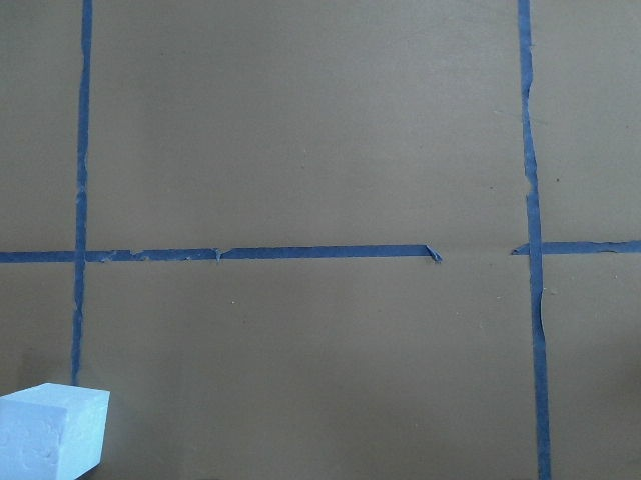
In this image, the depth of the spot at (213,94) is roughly 41.8 cm.
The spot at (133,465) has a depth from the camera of 39.3 cm.
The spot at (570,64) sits 39.5 cm from the camera.
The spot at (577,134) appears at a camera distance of 38.9 cm.
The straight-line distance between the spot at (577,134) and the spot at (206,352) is 36.5 cm.
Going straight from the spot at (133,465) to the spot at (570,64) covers 50.6 cm.
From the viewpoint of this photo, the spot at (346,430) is 38.1 cm away.
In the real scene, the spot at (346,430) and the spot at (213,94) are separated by 31.4 cm, point to point.
